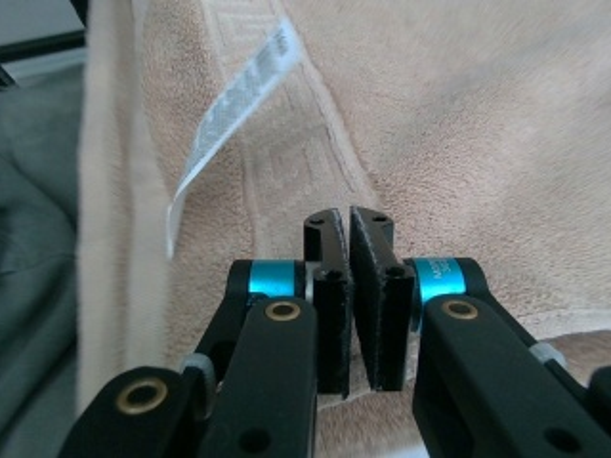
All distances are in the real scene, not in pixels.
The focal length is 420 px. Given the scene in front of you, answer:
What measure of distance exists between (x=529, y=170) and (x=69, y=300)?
0.280 metres

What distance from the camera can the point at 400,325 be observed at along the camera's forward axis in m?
0.083

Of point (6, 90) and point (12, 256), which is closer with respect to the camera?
point (12, 256)

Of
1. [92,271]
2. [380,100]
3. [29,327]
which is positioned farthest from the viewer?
[29,327]

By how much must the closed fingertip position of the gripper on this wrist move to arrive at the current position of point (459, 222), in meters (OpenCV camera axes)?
(0.057, -0.009, 0.062)

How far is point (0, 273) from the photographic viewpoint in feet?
0.869

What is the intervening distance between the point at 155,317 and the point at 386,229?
107 millimetres

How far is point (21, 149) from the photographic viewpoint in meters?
0.321

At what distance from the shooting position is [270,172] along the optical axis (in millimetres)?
196

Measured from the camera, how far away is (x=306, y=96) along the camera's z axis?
0.218 metres

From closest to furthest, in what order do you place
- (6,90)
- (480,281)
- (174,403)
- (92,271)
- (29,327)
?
1. (174,403)
2. (480,281)
3. (92,271)
4. (29,327)
5. (6,90)

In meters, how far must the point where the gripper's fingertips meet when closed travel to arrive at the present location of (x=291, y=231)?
0.067

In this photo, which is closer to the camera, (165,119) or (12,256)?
(165,119)

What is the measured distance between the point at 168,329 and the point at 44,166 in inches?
9.13

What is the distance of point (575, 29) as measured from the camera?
23.2 centimetres

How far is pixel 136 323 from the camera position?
0.163 metres

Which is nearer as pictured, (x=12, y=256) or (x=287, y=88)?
(x=287, y=88)

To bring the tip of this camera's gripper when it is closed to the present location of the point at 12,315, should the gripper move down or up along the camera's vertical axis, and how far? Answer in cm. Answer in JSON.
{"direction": "down", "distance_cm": 4.7}

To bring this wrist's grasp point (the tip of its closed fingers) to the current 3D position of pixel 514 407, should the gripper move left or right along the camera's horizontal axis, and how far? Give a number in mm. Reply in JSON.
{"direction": "right", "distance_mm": 18}

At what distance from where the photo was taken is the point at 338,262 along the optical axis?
0.286ft

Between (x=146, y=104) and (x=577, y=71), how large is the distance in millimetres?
231

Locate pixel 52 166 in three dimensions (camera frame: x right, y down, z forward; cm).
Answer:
(-19.5, -4.8, 31.6)

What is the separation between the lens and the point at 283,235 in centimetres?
17.8

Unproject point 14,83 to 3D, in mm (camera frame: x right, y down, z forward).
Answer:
(-784, -394, 1100)

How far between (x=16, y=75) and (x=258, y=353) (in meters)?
1.453

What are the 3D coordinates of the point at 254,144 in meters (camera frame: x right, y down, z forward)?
(-0.025, -0.042, 0.205)

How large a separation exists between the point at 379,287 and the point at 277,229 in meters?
0.102
